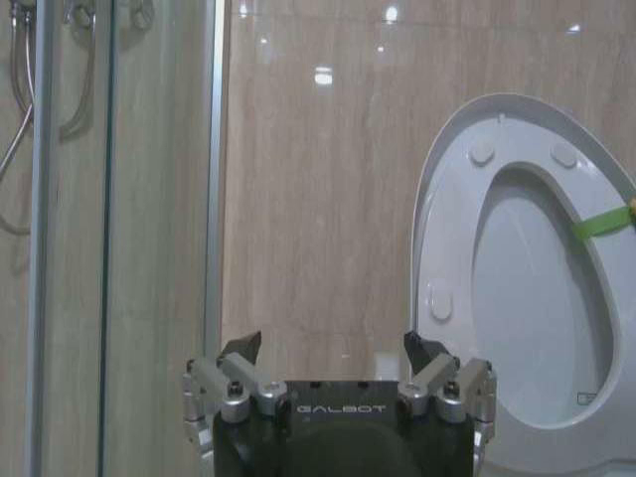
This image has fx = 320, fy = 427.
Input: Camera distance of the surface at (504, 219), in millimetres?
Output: 551 mm.
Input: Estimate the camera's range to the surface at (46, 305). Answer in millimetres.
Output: 336 mm.
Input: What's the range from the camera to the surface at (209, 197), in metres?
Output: 0.784 m.
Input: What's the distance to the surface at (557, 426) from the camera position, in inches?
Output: 17.3 in.
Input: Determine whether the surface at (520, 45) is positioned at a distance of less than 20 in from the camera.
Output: No.
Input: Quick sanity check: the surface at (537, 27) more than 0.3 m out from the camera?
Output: Yes.
